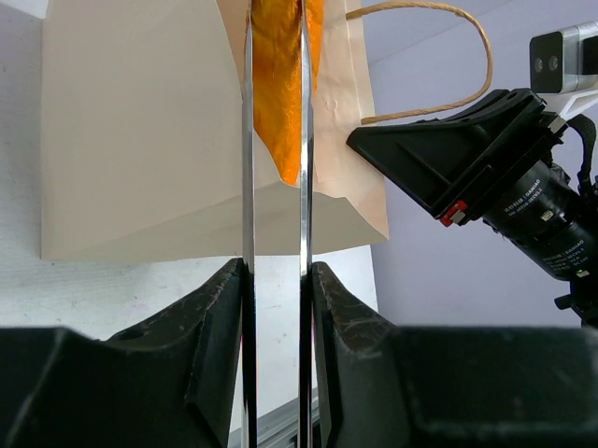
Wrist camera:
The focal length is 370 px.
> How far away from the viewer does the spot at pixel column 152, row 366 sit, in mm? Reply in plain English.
Depth: 48 millimeters.
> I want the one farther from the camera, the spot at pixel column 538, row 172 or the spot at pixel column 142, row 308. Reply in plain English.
The spot at pixel column 142, row 308 sits farther back.
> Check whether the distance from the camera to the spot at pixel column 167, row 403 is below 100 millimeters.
Yes.
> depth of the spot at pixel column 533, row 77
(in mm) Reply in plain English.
It's about 274 millimeters away.
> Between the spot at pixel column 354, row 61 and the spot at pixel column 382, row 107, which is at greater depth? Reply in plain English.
The more distant is the spot at pixel column 382, row 107.
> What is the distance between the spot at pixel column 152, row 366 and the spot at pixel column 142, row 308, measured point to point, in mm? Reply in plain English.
Roughly 422 millimeters in a straight line.
